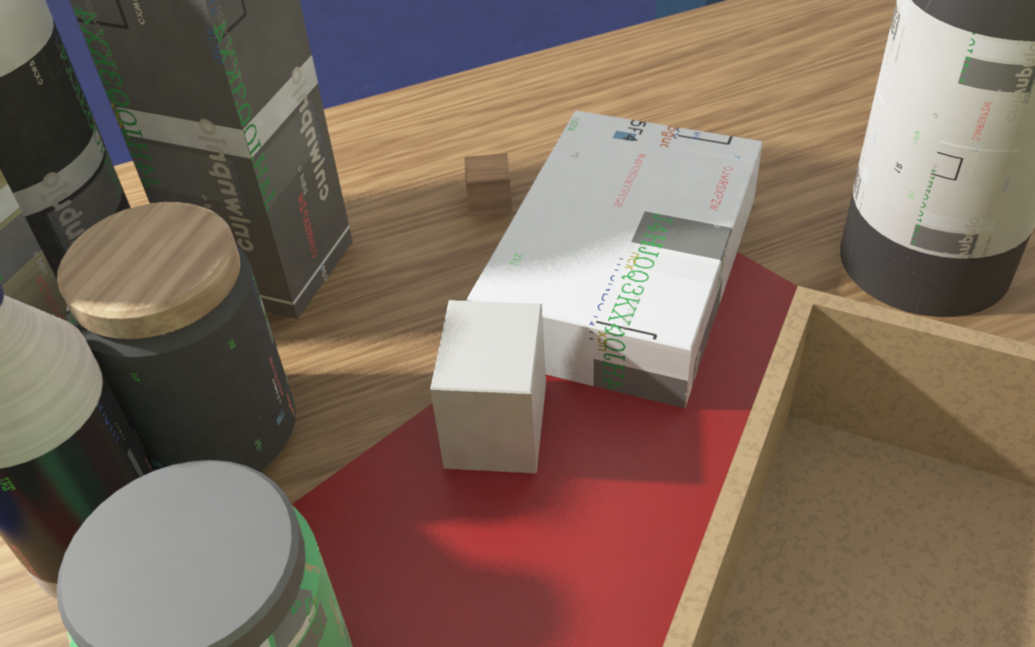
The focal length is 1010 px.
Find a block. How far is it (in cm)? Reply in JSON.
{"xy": [490, 386], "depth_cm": 42.0}
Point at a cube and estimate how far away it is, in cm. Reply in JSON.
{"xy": [487, 184], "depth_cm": 57.1}
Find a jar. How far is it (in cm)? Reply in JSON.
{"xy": [180, 335], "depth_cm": 39.2}
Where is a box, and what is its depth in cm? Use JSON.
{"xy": [627, 251], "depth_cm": 49.6}
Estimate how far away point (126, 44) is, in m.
0.437
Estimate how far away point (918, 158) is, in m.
0.459
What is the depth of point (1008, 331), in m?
0.503
